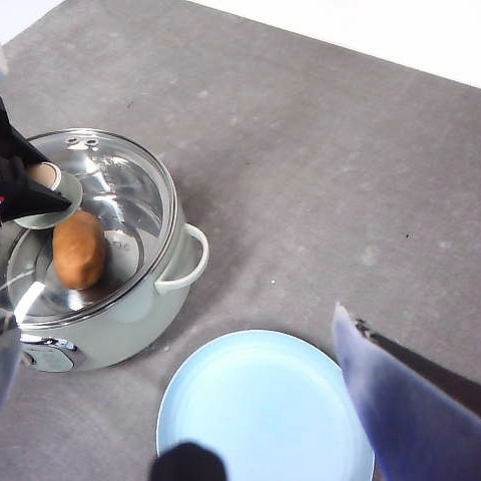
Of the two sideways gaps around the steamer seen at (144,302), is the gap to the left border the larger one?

no

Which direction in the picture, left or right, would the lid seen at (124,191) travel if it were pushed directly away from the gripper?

left

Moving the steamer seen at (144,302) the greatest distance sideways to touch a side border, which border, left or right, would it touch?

right

